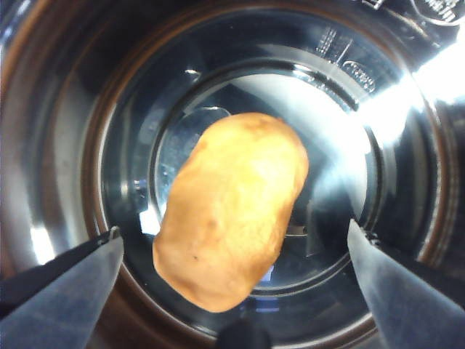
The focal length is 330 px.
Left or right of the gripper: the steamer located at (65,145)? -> Left
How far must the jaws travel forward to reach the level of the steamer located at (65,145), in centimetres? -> 4.2cm
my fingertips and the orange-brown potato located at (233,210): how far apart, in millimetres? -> 15mm
